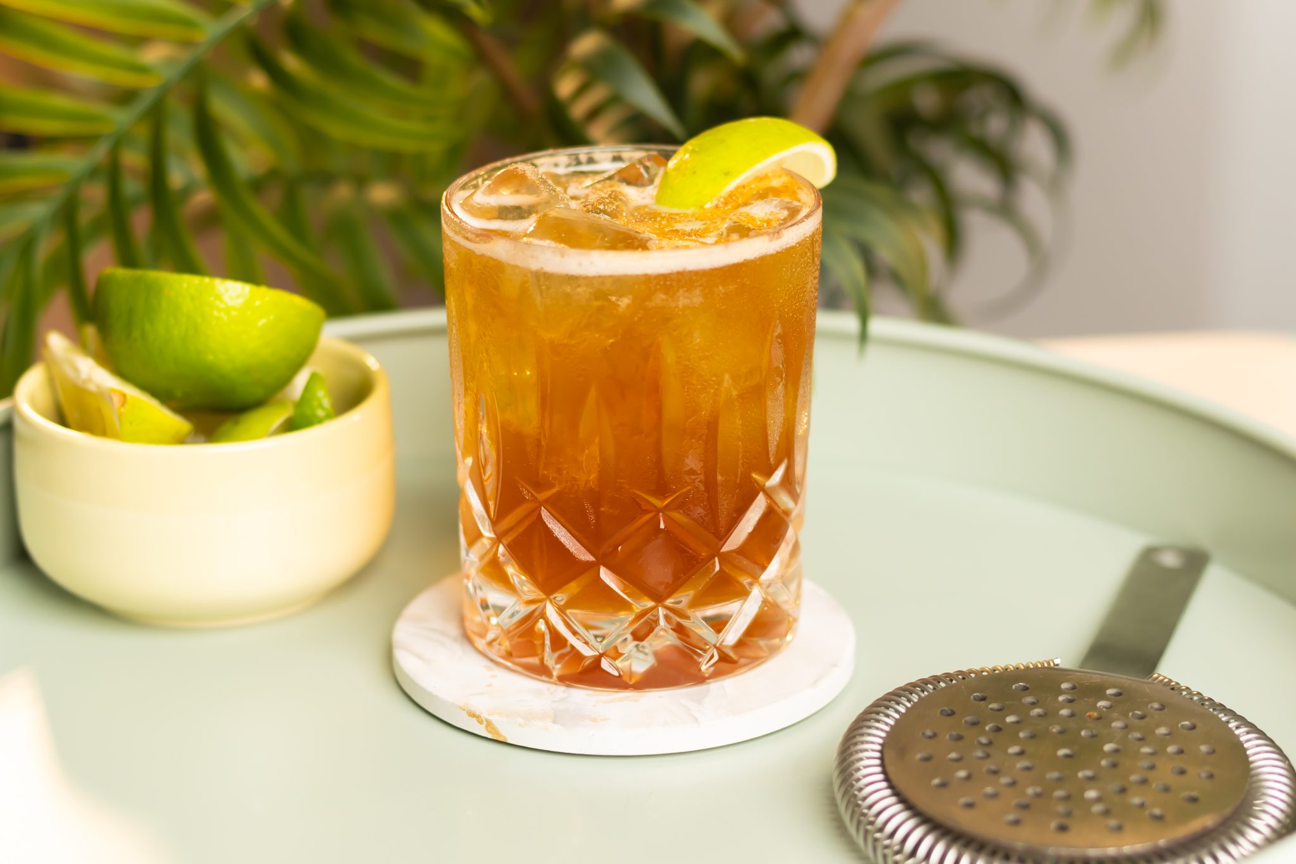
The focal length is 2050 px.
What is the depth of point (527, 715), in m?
0.440
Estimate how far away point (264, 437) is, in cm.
48.4
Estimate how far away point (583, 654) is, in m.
0.456
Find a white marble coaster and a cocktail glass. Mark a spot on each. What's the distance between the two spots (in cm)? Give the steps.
White marble coaster: pixel (617, 713), depth ~ 44.2 cm
Cocktail glass: pixel (629, 442), depth ~ 44.4 cm
Offset in the image plane ~ 5.8 cm
Depth offset = 44.4 - 44.2 = 0.2 cm
Distance = sqrt(offset in the image plane**2 + depth offset**2) = sqrt(5.8**2 + 0.2**2) = 5.8 cm
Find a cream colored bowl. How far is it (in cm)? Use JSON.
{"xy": [209, 506], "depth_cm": 47.1}
